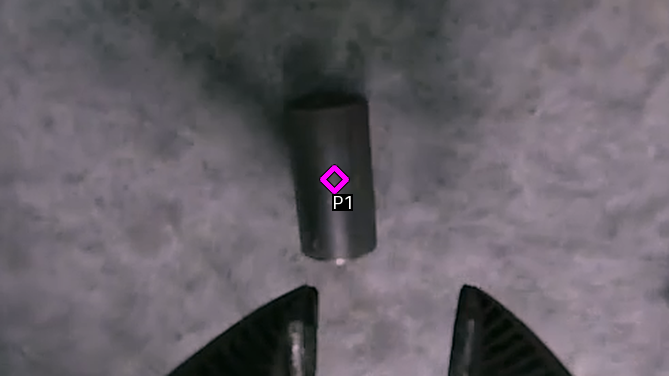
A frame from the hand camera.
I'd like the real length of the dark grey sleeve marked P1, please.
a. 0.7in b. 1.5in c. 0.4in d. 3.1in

b.

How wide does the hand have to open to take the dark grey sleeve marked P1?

0.7in

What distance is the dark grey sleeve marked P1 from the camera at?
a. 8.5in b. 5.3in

b.

